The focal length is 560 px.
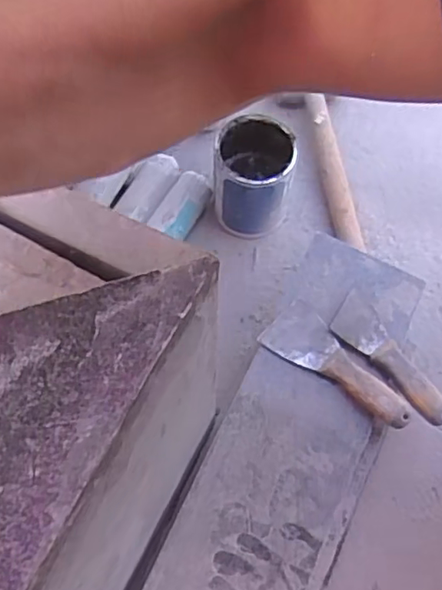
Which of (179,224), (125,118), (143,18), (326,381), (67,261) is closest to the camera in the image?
(143,18)

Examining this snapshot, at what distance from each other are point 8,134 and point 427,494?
0.625 meters

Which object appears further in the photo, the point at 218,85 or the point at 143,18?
the point at 218,85

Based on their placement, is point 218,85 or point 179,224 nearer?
point 218,85

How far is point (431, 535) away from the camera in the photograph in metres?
0.631

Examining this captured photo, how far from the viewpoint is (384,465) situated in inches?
26.03

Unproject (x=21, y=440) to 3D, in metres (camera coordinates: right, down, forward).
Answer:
(-0.091, 0.067, 0.252)

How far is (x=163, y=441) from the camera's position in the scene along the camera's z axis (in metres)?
0.657

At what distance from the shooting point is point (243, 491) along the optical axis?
56.1cm

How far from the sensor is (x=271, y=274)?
77.7 centimetres

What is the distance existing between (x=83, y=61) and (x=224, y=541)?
18.60 inches

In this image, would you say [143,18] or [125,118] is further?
[125,118]

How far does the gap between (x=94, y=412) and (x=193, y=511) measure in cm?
33.5

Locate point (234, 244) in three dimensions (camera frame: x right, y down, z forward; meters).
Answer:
(0.018, -0.068, 0.790)

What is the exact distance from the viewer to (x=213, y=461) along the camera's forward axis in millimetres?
572

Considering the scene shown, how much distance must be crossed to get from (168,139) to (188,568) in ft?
1.403

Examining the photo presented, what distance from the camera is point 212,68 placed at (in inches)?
9.38

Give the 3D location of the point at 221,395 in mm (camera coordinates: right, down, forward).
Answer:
(0, 125, 686)

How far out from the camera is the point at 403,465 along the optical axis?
66.1 cm

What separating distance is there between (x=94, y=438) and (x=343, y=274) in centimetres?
47.9

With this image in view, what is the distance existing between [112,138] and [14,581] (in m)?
0.186

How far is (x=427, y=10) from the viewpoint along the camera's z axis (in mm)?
199

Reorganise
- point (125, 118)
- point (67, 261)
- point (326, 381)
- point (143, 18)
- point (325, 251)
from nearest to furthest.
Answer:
point (143, 18)
point (125, 118)
point (67, 261)
point (326, 381)
point (325, 251)
